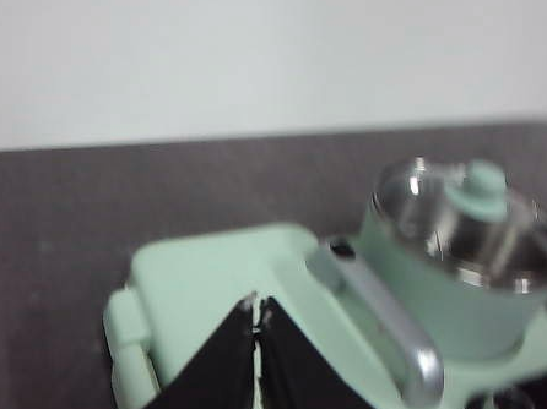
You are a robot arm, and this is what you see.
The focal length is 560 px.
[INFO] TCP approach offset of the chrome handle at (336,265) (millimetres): 250
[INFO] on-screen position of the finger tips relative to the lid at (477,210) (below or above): below
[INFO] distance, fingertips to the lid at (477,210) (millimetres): 339
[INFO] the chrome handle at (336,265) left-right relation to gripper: right
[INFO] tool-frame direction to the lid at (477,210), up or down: down
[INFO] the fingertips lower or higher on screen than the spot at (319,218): lower
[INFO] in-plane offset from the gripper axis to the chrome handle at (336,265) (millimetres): right by 59, down by 129
